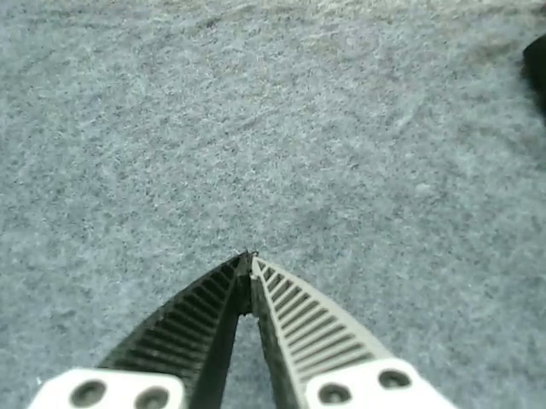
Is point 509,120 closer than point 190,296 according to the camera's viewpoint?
No

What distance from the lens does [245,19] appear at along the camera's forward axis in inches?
6.37

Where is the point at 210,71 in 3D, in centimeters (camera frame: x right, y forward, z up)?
(-2.6, 16.0, 5.5)

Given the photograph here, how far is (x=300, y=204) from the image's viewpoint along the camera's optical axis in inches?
5.69

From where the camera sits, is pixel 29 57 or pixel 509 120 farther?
pixel 29 57

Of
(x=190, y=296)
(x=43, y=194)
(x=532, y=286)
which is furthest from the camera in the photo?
(x=43, y=194)

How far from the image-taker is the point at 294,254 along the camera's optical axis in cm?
14.1

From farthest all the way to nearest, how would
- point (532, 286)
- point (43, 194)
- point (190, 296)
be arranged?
1. point (43, 194)
2. point (532, 286)
3. point (190, 296)

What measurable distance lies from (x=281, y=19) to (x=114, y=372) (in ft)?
0.466

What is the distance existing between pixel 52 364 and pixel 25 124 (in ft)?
0.328

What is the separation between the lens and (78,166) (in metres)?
0.160

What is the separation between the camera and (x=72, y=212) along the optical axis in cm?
15.6

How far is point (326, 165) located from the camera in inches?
5.74

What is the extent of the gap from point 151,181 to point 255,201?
0.142 feet

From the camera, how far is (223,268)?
0.121m

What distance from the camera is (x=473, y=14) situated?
14.9 cm

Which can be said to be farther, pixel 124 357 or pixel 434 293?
pixel 434 293

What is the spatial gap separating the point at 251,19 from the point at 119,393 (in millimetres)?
145

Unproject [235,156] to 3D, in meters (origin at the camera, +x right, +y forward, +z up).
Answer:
(-0.015, 0.151, 0.019)

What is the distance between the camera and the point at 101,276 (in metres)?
0.148

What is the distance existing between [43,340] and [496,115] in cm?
18.9

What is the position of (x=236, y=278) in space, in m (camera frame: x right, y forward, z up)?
(-0.011, 0.117, -0.023)

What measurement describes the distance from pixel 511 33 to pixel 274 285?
13.0 centimetres
